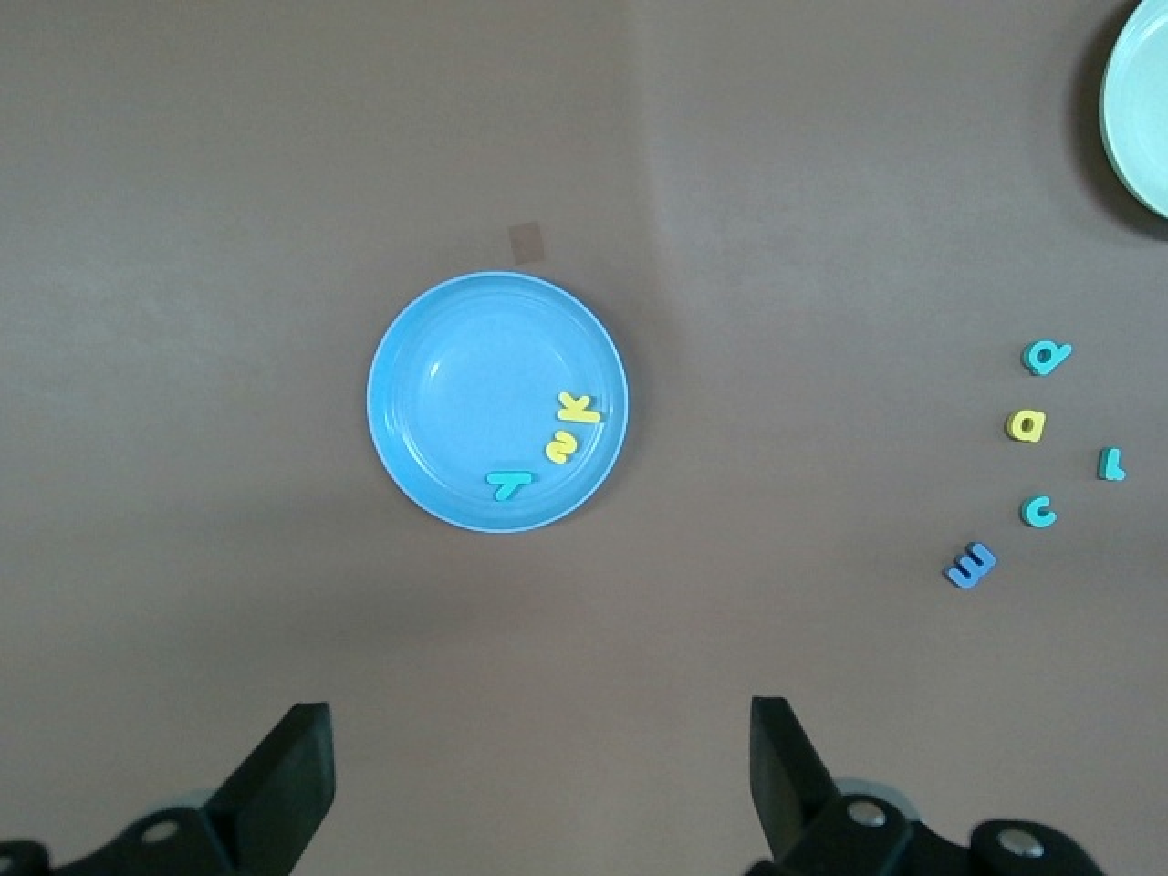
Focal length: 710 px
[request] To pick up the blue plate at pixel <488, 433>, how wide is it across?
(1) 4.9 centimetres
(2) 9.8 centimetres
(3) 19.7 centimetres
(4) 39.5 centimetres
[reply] 3
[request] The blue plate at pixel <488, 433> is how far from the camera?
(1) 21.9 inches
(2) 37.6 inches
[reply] 1
